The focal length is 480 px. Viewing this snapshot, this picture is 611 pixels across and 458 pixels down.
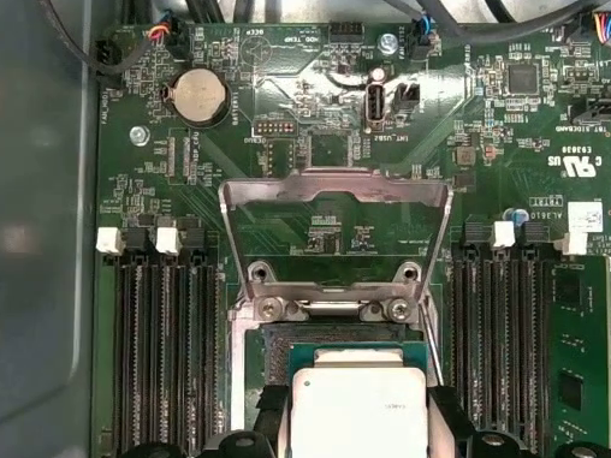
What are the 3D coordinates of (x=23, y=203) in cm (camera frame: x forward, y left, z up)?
(14.7, 8.5, 0.8)

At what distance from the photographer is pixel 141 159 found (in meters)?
0.184

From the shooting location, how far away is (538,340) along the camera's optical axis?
169 mm

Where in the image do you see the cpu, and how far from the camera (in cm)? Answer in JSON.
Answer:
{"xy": [360, 436], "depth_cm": 15.1}

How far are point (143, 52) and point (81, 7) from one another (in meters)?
0.032

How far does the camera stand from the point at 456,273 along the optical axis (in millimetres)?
174

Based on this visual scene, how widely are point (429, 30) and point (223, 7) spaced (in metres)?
0.091

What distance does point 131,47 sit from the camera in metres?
0.185

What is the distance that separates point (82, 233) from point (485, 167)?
151 mm

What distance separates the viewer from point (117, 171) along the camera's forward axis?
184 millimetres

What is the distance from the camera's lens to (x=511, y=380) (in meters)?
0.170

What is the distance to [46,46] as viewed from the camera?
0.512ft

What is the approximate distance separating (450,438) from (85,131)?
0.525 feet

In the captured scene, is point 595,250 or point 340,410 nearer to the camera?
point 340,410

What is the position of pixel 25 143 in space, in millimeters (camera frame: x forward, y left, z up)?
(148, 85, 26)

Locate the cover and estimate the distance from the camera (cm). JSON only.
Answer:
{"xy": [334, 226], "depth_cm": 17.9}

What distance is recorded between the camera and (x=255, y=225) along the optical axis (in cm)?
18.0

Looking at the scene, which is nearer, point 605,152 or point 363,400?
point 363,400
